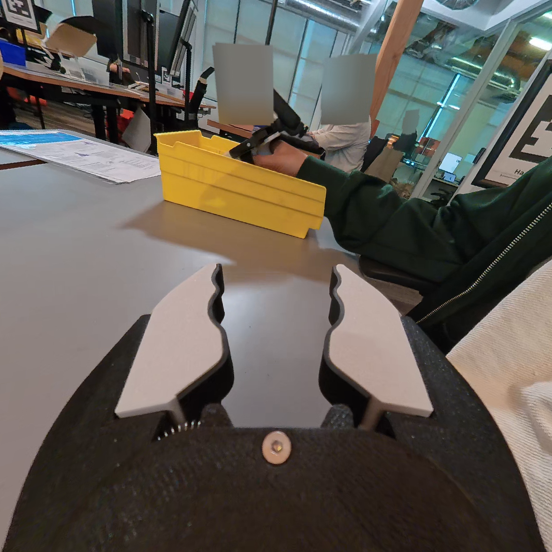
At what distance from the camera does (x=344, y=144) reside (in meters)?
1.877

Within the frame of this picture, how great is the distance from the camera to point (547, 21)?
2.577 metres

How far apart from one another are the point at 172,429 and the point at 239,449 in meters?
0.024

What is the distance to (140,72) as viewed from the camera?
2945 mm

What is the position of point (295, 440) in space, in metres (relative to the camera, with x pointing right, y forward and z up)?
(0.004, 0.050, -0.035)

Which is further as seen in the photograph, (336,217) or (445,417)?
(336,217)

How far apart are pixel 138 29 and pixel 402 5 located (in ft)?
7.804

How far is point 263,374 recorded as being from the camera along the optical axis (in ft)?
0.658

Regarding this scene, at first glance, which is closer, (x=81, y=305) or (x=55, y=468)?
(x=55, y=468)

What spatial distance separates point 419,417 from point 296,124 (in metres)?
0.469

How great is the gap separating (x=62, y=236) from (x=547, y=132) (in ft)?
3.570

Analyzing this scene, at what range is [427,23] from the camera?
12.311 feet

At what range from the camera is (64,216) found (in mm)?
318

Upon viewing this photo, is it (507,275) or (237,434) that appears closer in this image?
(237,434)

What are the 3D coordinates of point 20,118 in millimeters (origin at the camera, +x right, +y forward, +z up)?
(-3202, 3196, 1970)

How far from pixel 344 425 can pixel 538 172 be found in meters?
0.433

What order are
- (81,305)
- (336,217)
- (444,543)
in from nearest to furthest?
(444,543) → (81,305) → (336,217)

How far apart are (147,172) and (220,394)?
59.3cm

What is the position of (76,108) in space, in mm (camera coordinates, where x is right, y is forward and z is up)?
(-3540, 4506, 2978)

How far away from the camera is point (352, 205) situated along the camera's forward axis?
414 mm

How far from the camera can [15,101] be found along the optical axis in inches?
142.49

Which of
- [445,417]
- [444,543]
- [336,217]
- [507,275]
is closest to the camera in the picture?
[444,543]

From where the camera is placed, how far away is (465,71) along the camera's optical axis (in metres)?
4.140
